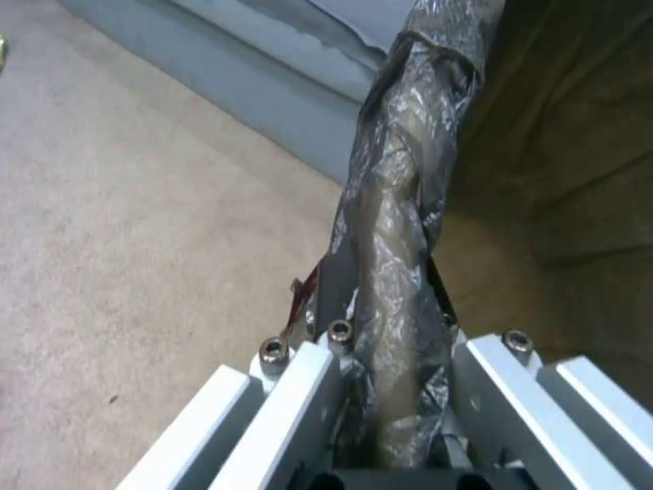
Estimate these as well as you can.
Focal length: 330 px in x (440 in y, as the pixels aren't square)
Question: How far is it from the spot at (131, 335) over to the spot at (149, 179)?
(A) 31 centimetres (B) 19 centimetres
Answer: A

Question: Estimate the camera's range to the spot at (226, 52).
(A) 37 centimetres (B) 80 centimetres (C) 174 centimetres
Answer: B

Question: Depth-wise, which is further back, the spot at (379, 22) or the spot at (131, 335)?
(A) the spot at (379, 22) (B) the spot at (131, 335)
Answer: A

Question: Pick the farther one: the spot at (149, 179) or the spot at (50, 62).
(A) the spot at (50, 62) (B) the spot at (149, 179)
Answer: A

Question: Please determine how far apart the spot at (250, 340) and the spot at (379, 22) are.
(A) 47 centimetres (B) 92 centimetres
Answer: A

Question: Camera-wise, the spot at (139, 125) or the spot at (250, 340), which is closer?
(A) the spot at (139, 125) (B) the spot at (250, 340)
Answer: B

